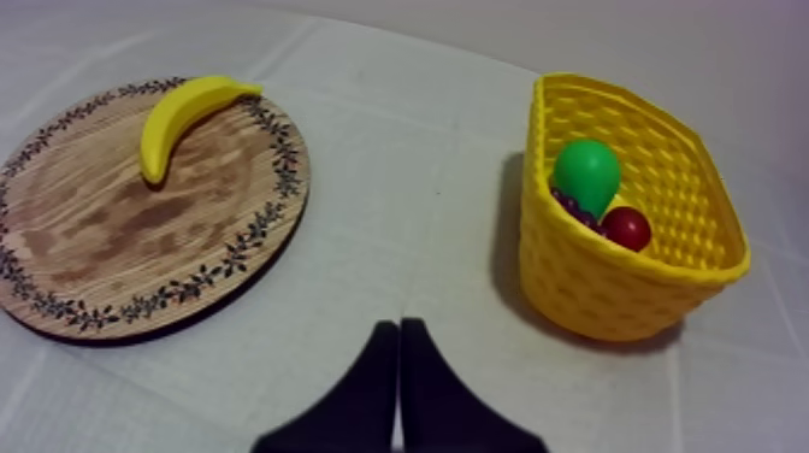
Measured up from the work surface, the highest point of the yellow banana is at 3.8 cm.
